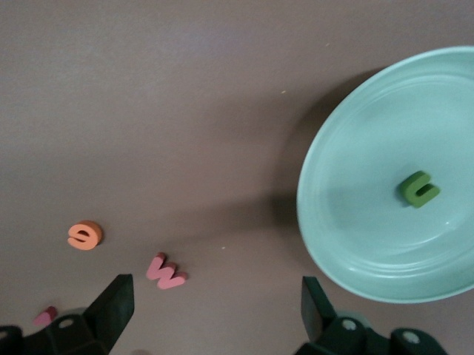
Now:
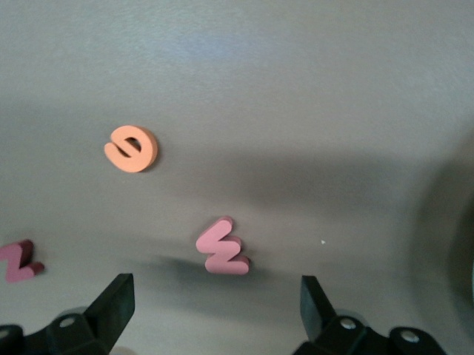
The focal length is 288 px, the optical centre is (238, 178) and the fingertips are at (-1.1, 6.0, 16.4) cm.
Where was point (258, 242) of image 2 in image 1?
[185, 260]
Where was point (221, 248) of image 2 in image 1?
[162, 273]
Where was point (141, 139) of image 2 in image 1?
[87, 229]
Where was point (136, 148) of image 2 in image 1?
[86, 235]
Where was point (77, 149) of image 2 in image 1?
[51, 247]
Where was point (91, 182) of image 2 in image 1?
[69, 261]
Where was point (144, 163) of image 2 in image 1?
[94, 242]
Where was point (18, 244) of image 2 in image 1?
[45, 311]
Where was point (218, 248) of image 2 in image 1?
[161, 274]
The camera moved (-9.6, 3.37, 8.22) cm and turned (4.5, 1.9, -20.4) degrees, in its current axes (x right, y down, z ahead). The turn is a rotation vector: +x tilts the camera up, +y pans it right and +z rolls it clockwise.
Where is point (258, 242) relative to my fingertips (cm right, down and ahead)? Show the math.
Same point in image 1: (185, 260)
Lens distortion: small
Corrected for the turn = (185, 260) rotated by (-4.5, -1.9, 20.4) degrees = (144, 259)
Disparity in x = 144 − 258 = -114 px
Pixels from centre = 144 − 238 = -94 px
Depth = (focal length × move right − pixels from centre × move ahead) ÷ disparity = (288 × (-9.6) − (-94) × 8.22) ÷ (-114) = (-2764.8 − (-772.68)) ÷ (-114) = -1992.12 ÷ (-114) = 17.5 cm
Right of the camera = (x − centre x) × depth ÷ focal length = (258 − 238) × 17.5 ÷ 288 = 1.2 cm
Down from the camera = (y − centre y) × depth ÷ focal length = (242 − 178) × 17.5 ÷ 288 = 3.9 cm
Offset = (right, down, depth) − fingertips = (1.2, 3.9, 17.5) − (-1.1, 6.0, 16.4) = (2.3, -2.1, 1.1) cm
Between the fingers? no
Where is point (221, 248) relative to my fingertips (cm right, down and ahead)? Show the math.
Same point in image 1: (162, 273)
Lens distortion: small
Corrected for the turn = (162, 273) rotated by (-4.5, -1.9, 20.4) degrees = (116, 264)
Disparity in x = 116 − 221 = -105 px
Pixels from centre = 116 − 238 = -122 px
Depth = (focal length × move right − pixels from centre × move ahead) ÷ disparity = (288 × (-9.6) − (-122) × 8.22) ÷ (-105) = (-2764.8 − (-1002.84)) ÷ (-105) = -1761.96 ÷ (-105) = 16.8 cm
Right of the camera = (x − centre x) × depth ÷ focal length = (221 − 238) × 16.8 ÷ 288 = -1.0 cm
Down from the camera = (y − centre y) × depth ÷ focal length = (248 − 178) × 16.8 ÷ 288 = 4.1 cm
Offset = (right, down, depth) − fingertips = (-1.0, 4.1, 16.8) − (-1.1, 6.0, 16.4) = (0.1, -1.9, 0.4) cm
Between the fingers? maybe
